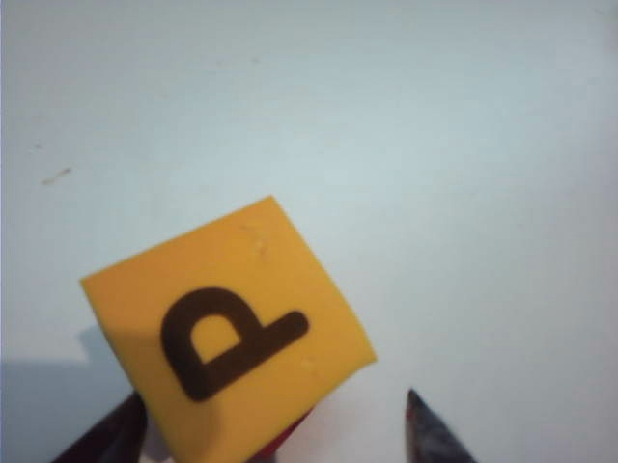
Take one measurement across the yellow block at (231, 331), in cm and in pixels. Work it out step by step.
Actual size ≈ 4.9 cm
Endpoints: (135, 386), (328, 277)
Size in pixels = √((328 − 135)² + (386 − 277)²) = 222 px
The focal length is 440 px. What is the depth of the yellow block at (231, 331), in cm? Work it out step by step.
Depth = focal length × actual size / size in pixels = 440 × 4.9 / 222 = 9.7 cm
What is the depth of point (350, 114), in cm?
27.6
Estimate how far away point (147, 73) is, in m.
0.248
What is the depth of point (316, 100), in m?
0.274
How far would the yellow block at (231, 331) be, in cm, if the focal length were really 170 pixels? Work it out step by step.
Depth = focal length × actual size / size in pixels = 170 × 4.9 / 222 = 3.8 cm
